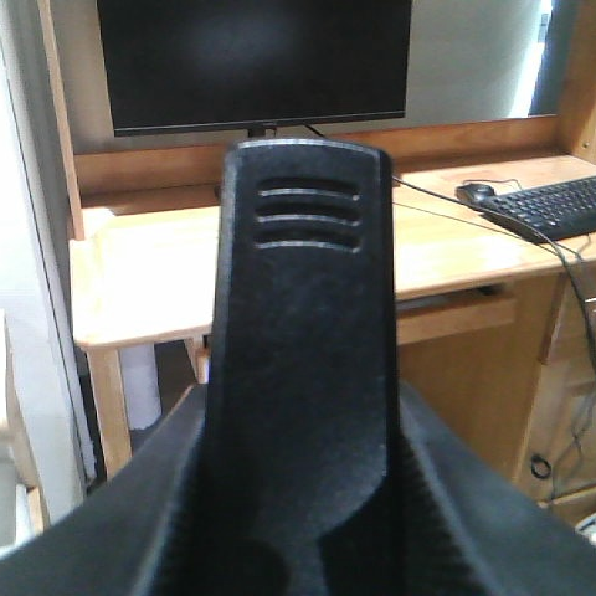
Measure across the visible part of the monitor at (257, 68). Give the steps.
True size ≈ 51.8 cm
Opposite edges: (106, 68), (406, 68)
Size in the image = 406 - 106 = 300 px
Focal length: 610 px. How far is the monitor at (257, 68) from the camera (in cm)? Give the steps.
Depth = focal length · true size / size in the image = 610 · 51.8 / 300 = 105.3 cm
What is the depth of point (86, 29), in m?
1.157
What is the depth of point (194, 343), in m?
0.833
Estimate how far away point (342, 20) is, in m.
1.036
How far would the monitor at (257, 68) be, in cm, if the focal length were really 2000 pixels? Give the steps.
Depth = focal length · true size / size in the image = 2000 · 51.8 / 300 = 345.3 cm
